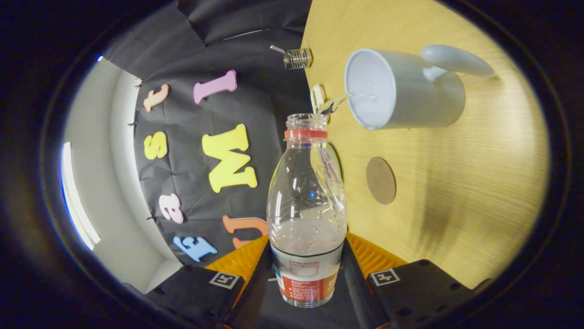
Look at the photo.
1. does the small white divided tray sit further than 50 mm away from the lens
not in the image
